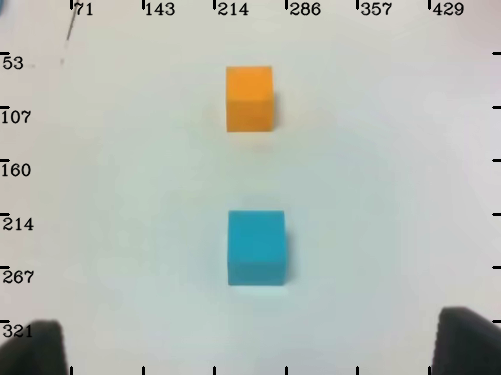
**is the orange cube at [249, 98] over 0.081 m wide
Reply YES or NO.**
NO

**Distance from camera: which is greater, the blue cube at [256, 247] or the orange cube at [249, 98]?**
The orange cube

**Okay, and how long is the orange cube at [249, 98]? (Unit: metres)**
0.068 m

